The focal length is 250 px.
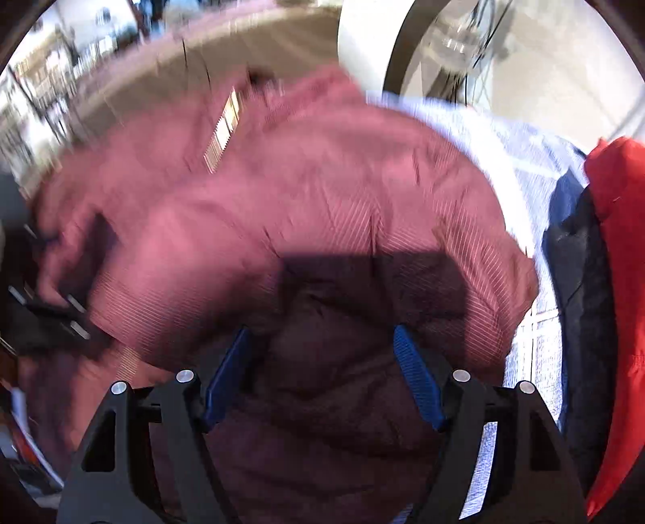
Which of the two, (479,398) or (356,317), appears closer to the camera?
(479,398)

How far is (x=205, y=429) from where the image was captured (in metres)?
0.057

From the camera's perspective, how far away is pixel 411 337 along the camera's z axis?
0.099m

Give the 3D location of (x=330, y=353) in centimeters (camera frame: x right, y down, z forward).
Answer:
(0.4, 5.1, 12.7)

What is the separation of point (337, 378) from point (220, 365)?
68 millimetres

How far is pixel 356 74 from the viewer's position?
0.581m

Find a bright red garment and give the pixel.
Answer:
(621, 242)

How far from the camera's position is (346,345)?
0.129 m

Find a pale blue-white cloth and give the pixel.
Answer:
(519, 161)

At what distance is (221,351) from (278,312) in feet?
0.171

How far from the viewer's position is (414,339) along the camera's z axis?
0.098 metres

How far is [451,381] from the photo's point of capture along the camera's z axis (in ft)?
0.223

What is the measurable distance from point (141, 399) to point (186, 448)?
0.033m

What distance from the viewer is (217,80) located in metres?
0.666

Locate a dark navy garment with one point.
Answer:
(580, 282)

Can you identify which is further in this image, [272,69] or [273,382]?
[272,69]

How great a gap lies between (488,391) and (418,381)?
0.029 m

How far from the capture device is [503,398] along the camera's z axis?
6.0 cm

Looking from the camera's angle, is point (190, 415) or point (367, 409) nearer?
point (190, 415)

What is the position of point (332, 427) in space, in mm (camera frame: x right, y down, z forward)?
(5, 89, 110)
